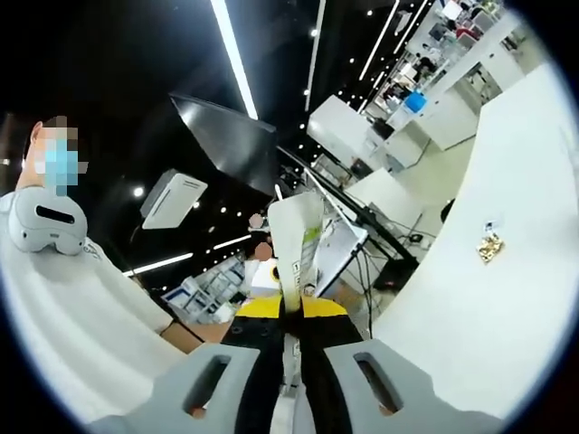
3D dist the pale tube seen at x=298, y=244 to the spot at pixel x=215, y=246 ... 532cm.
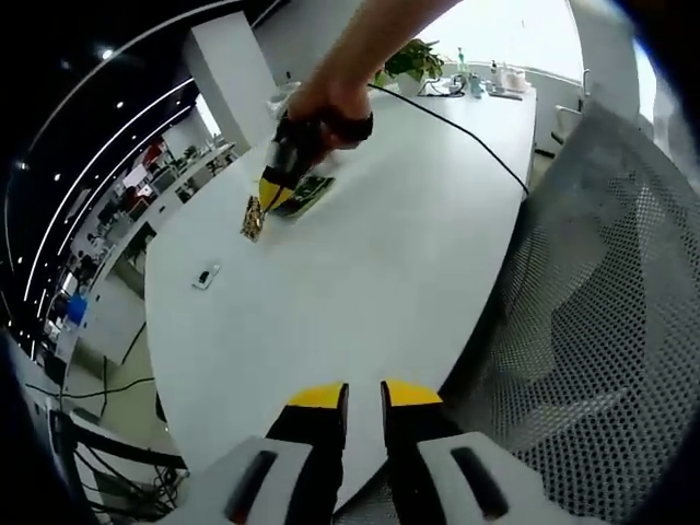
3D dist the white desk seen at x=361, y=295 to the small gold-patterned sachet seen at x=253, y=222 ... 19cm.
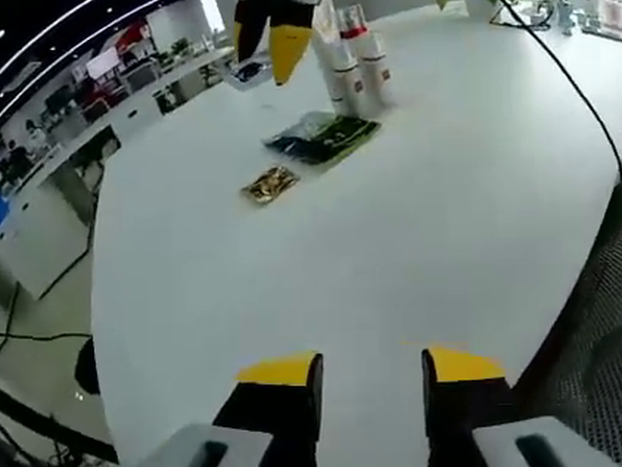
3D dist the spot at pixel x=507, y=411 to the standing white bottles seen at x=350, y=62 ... 42cm.
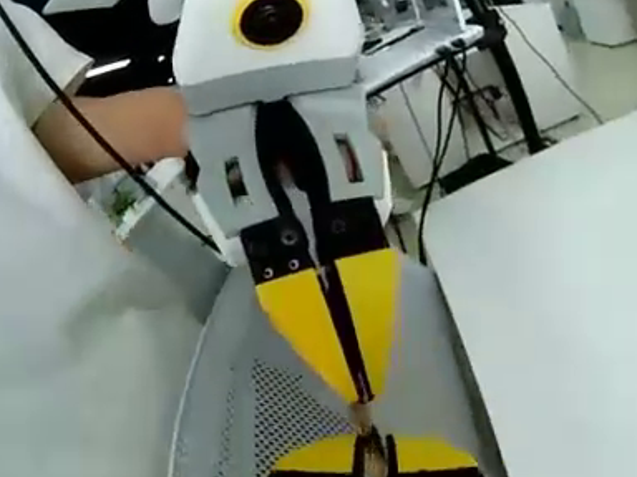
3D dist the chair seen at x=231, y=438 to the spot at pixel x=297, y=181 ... 13cm.
